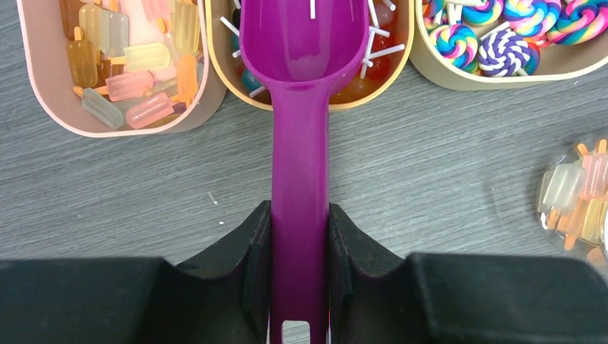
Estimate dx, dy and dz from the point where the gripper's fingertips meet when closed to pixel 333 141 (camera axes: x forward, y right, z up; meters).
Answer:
(0.049, 0.022, 0.039)

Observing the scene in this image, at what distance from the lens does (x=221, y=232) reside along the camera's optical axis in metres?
0.212

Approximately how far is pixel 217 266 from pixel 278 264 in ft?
0.134

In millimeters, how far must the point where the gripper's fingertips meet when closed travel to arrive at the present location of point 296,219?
34

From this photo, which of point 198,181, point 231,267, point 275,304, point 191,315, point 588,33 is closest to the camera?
point 191,315

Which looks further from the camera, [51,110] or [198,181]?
[198,181]

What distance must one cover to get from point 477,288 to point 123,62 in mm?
225

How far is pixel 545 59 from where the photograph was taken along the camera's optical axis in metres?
0.173

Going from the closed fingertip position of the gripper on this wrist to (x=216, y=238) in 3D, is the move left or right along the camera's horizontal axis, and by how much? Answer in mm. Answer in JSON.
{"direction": "left", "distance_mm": 58}

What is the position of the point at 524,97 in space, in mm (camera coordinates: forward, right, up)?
(185, 134, 47)

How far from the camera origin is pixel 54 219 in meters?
0.222

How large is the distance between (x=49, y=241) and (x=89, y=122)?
109 millimetres

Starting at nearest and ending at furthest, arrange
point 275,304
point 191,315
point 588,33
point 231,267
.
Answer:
1. point 191,315
2. point 231,267
3. point 275,304
4. point 588,33

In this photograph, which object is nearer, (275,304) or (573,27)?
(275,304)

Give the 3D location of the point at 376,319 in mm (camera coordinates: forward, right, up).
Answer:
(50, 12, -24)

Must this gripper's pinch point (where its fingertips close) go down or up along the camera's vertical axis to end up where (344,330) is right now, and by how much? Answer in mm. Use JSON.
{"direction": "down", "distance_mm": 20}

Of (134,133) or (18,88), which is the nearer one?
(134,133)

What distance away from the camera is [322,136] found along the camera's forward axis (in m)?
0.124

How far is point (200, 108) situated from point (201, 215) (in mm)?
79

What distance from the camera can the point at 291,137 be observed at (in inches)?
4.85

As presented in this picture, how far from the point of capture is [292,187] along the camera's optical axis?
0.119 metres

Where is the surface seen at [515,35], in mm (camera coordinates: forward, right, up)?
(168, 117, 76)

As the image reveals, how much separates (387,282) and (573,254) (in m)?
0.220

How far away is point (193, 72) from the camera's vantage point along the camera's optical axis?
18.1cm

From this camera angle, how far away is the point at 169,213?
214 millimetres

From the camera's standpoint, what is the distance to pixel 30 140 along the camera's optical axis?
0.713ft

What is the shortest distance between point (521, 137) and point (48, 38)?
28.5cm
